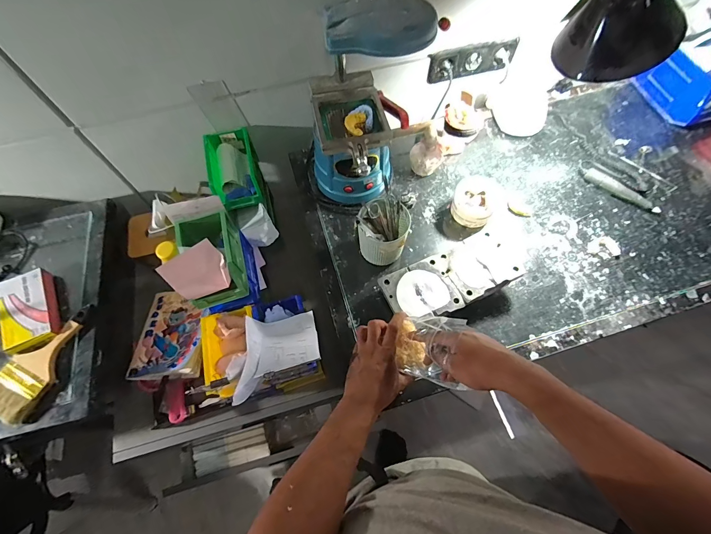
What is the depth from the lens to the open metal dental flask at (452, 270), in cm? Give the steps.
Opposite edges: (390, 307), (524, 244)
Physical span across the line of sight ≈ 28.9 cm
Span in pixels = √((524 - 390)² + (307 - 244)²) = 148 px
Focal length ≈ 320 px
Depth = focal length × physical span / span in pixels = 320 × 28.9 / 148 = 62.5 cm
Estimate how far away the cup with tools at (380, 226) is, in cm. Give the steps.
Opposite edges: (384, 195), (384, 266)
Physical span across the line of sight ≈ 14.2 cm
Span in pixels = 266 - 195 = 71 px
Depth = focal length × physical span / span in pixels = 320 × 14.2 / 71 = 64.0 cm
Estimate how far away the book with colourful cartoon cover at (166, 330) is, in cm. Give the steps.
Opposite edges: (160, 292), (160, 380)
Physical span across the line of sight ≈ 20.1 cm
Span in pixels = 380 - 292 = 88 px
Depth = focal length × physical span / span in pixels = 320 × 20.1 / 88 = 73.1 cm
